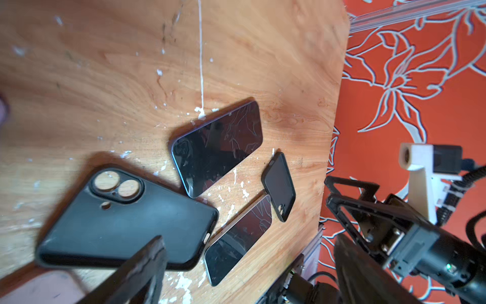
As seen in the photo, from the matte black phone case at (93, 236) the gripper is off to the right.
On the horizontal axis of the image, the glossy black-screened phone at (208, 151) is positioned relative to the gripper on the left.
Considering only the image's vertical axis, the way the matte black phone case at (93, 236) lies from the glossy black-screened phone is down.
